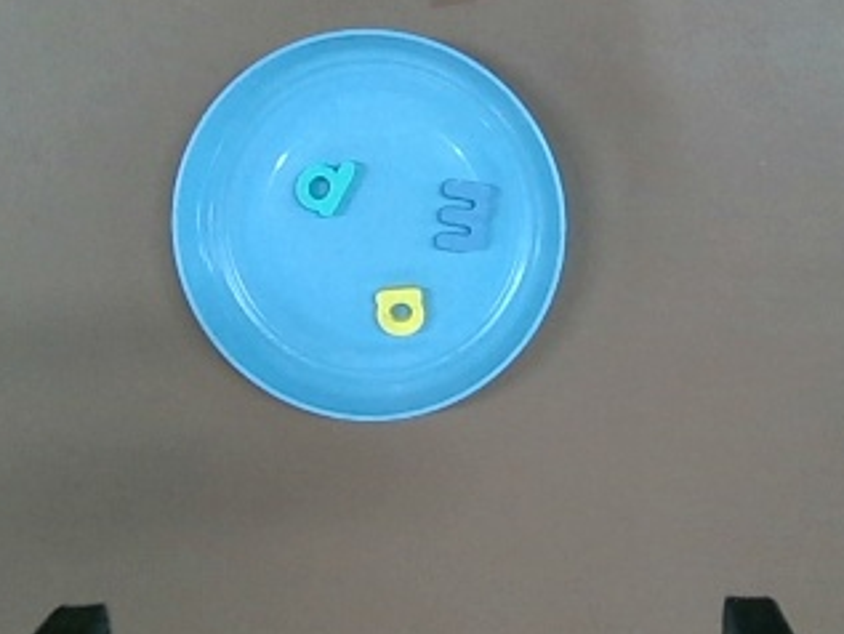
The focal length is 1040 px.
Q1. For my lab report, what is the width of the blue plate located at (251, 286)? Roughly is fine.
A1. Best guess: 20 cm.

